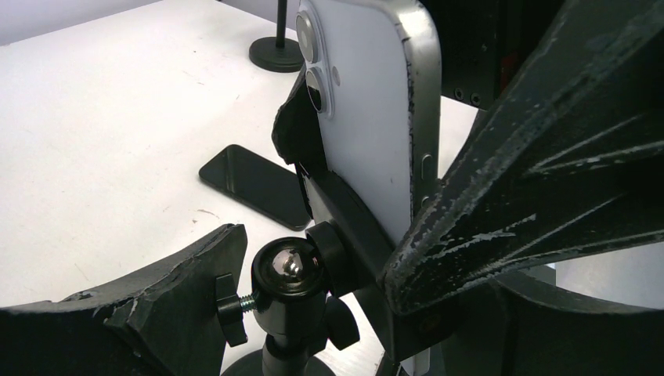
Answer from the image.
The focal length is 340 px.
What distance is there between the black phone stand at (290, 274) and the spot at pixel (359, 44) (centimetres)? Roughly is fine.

about 7 cm

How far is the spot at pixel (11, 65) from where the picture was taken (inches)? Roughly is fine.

about 20 in

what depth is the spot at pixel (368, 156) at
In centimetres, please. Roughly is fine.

about 10 cm

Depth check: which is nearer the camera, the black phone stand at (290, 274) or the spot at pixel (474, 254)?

the spot at pixel (474, 254)

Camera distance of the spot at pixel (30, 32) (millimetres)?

about 576 mm

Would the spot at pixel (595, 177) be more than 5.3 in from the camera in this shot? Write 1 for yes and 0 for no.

0

